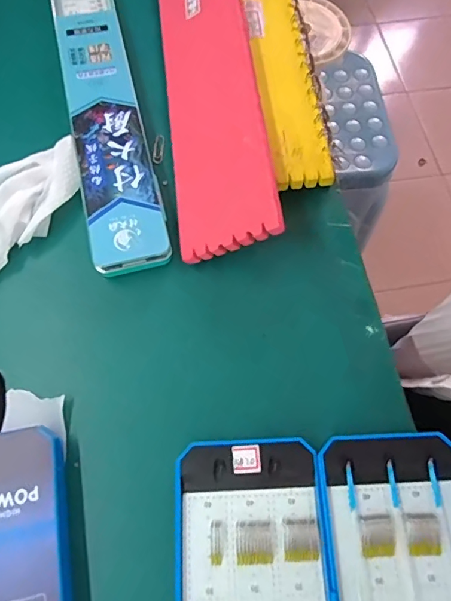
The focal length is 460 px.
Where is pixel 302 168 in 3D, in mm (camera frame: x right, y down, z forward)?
(60, -103, 343)

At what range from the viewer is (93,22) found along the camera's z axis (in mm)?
392

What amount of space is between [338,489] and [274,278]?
14.5 centimetres

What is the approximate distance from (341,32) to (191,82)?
376 mm

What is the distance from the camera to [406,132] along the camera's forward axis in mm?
1351

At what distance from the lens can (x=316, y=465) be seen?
0.30 metres

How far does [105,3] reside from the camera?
0.41 m

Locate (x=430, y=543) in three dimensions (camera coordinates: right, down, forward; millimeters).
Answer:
(122, 142, 291)

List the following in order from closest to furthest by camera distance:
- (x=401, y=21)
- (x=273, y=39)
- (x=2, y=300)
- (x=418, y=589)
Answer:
(x=418, y=589)
(x=2, y=300)
(x=273, y=39)
(x=401, y=21)

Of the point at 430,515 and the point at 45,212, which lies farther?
the point at 45,212

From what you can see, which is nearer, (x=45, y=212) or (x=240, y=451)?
(x=240, y=451)

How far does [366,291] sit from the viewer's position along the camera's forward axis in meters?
0.34

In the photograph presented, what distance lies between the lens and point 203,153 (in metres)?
0.35

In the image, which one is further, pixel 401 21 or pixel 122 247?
pixel 401 21

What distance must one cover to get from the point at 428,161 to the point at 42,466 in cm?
136.2

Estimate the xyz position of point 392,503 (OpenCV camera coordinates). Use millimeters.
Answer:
(101, 122, 296)

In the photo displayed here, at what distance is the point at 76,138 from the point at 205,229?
132 millimetres

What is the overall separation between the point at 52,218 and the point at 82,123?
82mm

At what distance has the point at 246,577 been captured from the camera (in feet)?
0.94

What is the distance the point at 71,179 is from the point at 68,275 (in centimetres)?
7.4

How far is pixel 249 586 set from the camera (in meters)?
0.28

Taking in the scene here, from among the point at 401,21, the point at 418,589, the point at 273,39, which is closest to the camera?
the point at 418,589

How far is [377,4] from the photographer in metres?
1.53
